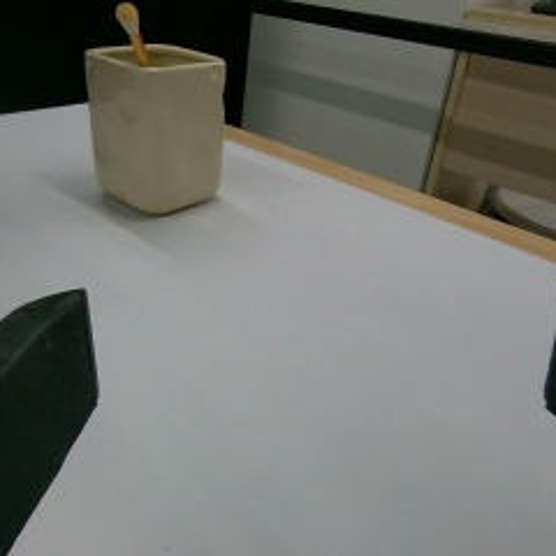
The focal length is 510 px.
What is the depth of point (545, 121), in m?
1.278
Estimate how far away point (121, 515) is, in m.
0.178
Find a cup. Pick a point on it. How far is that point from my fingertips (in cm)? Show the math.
Where the fingertips would meet: pixel (316, 307), depth: about 11.2 cm
Cup: pixel (156, 103), depth: about 33.1 cm
Ahead = object depth - fingertip depth = 33.1 - 11.2 = 21.9 cm
Right of the fingertips: about -8.8 cm
Down from the fingertips: about -12.1 cm
Straight-line distance = sqrt(ahead^2 + right^2 + down^2) = sqrt(21.9^2 + (-8.8)^2 + (-12.1)^2) = 26.5 cm
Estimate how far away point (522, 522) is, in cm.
18.9
